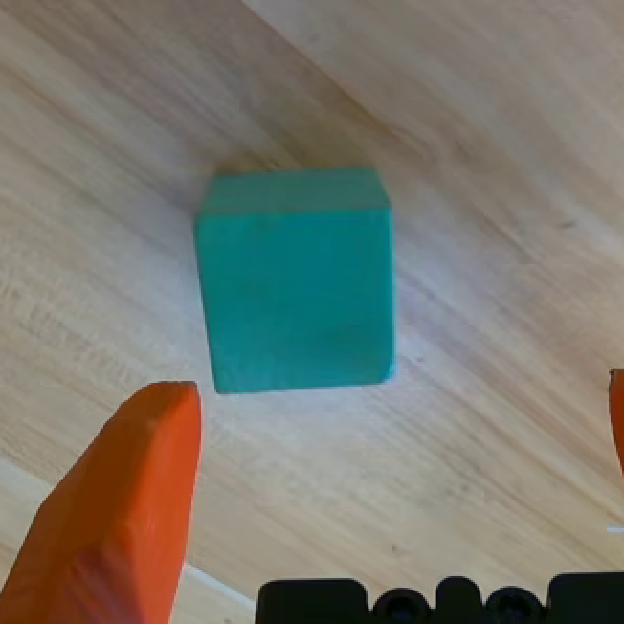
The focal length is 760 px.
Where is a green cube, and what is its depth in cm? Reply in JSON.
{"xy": [291, 245], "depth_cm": 15.4}
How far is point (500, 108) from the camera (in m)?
0.183
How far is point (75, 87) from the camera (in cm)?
17.4
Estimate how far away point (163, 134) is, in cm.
18.0
